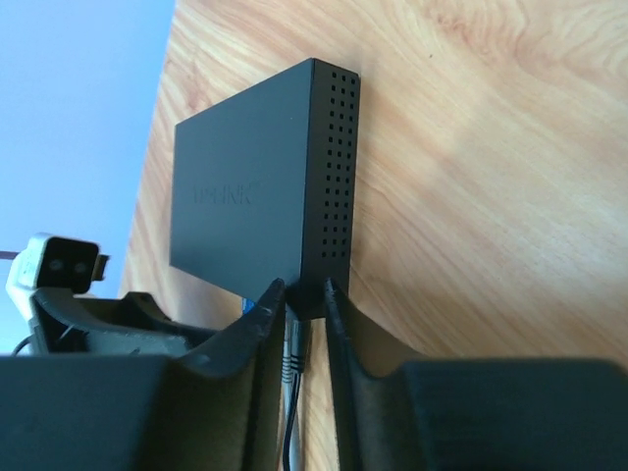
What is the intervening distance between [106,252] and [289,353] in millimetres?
461

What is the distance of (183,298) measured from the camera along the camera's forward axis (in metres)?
0.316

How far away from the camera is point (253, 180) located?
174 mm

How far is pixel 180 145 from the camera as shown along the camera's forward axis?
0.821 ft

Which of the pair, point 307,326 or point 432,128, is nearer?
point 432,128

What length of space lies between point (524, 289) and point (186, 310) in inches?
10.42

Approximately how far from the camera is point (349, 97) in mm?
150

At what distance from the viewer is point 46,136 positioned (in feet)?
1.366

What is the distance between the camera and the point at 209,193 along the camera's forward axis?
0.214 meters

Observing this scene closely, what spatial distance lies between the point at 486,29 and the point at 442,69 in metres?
0.017

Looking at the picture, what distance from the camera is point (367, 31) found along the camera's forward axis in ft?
0.498

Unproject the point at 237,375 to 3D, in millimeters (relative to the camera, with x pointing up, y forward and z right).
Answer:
(-15, 41, -8)

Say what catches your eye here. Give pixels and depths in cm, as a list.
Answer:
- black plug (294, 348): 16.6 cm

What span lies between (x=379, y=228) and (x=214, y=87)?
0.191m

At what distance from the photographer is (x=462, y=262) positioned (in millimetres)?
117

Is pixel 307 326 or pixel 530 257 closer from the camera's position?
pixel 530 257

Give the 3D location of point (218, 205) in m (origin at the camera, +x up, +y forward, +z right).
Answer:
(0.015, 0.205, -0.049)

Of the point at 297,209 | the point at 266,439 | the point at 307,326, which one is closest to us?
the point at 266,439
